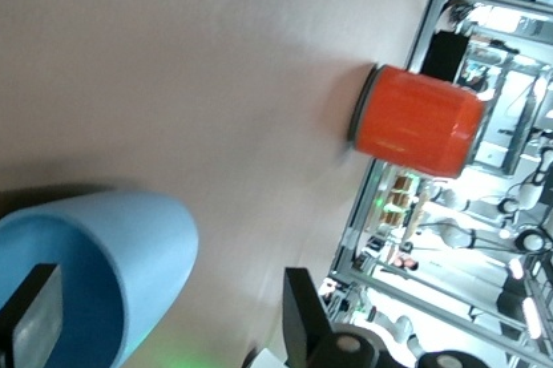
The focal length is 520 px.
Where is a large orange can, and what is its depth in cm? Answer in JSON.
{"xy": [418, 120], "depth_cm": 91.5}
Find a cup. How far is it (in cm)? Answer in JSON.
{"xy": [124, 253], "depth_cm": 21.3}
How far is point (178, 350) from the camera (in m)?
0.507
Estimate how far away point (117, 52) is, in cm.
26.2
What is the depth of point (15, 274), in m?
0.239
